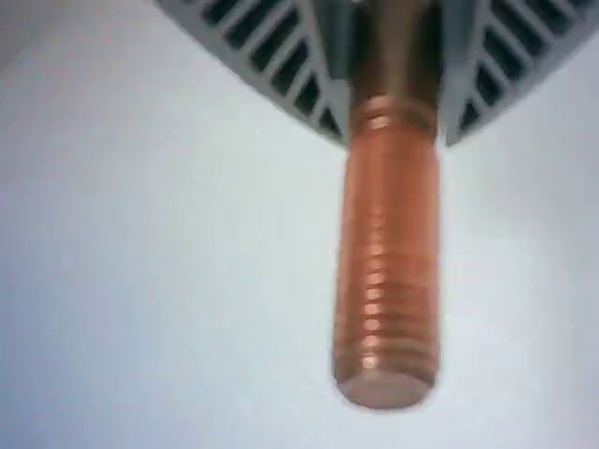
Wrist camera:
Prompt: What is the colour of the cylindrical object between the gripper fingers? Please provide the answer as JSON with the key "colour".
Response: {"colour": "copper"}

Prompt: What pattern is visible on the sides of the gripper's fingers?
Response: Parallel ribs with dark gaps

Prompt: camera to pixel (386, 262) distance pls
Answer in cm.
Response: It's 6 centimetres away.

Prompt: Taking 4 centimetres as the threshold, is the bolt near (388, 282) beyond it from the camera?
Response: yes

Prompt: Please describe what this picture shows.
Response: A copper-coloured, bolt-like threaded rod is positioned between two grey ribbed gripper fingers against a plain pale background.

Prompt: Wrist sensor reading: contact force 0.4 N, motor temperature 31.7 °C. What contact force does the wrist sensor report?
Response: 0.4 N

